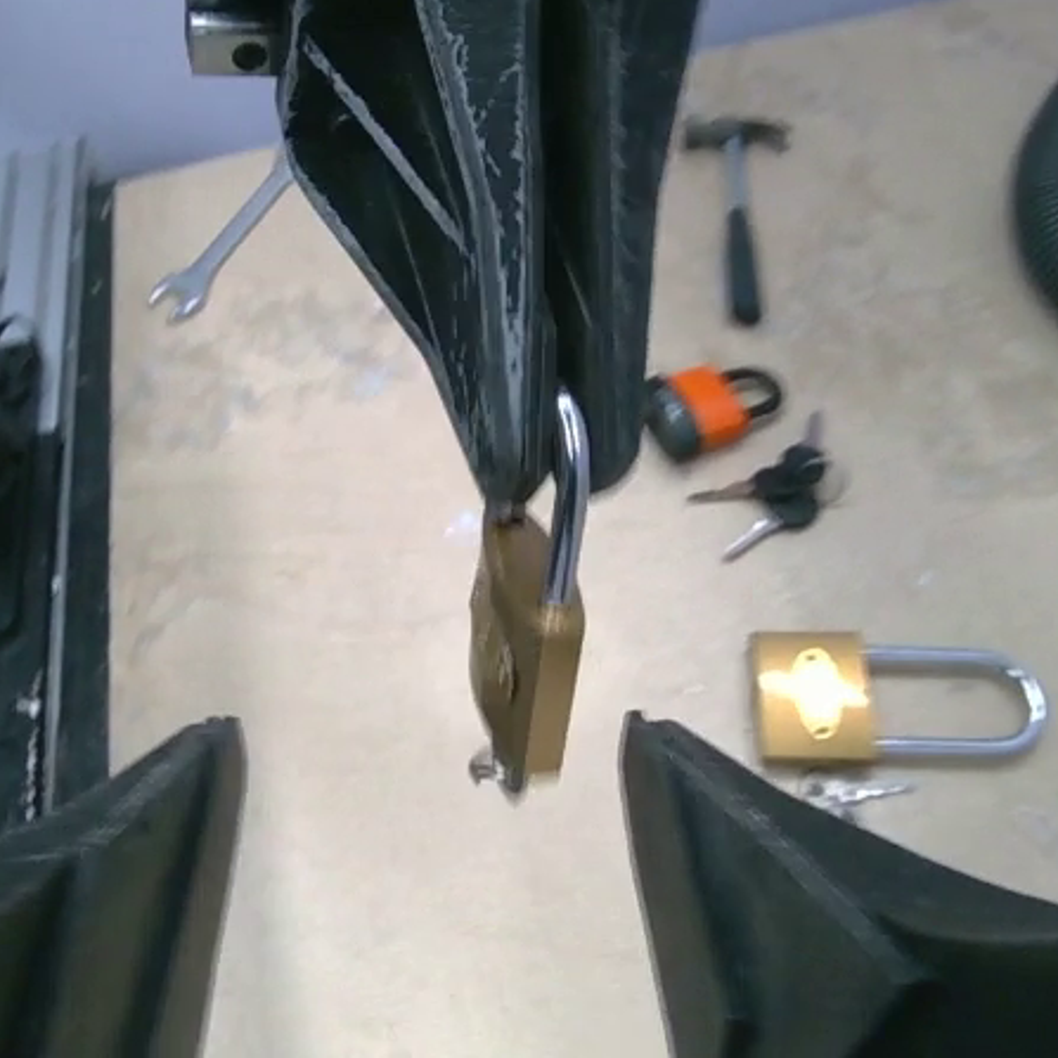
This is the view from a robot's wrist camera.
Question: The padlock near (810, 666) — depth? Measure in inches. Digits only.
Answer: 16.9

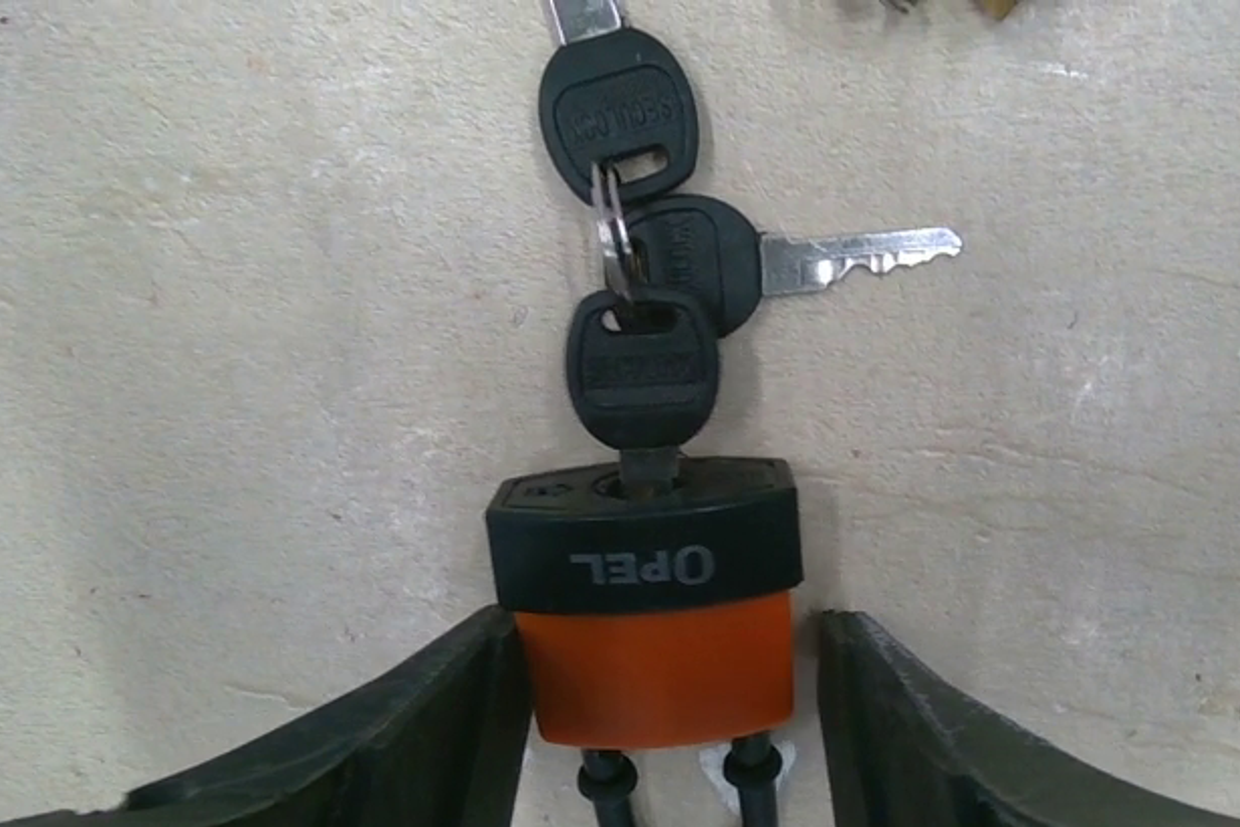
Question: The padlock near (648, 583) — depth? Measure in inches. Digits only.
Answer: 4.9

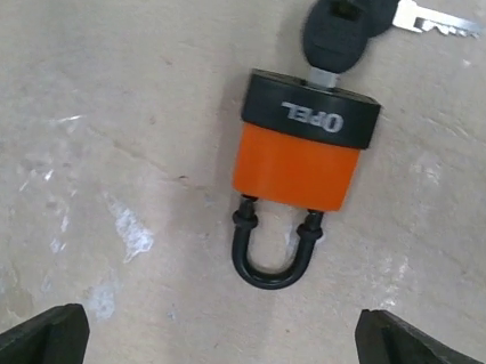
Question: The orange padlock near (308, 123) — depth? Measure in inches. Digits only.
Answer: 6.4

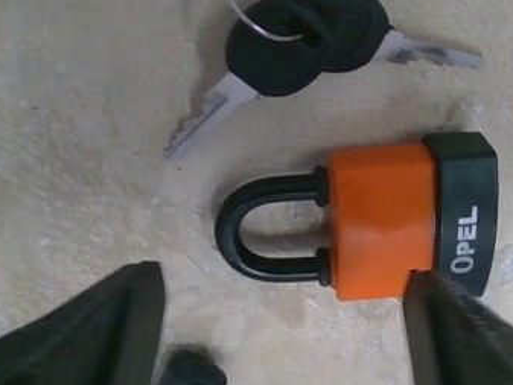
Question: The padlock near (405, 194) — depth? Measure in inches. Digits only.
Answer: 6.4

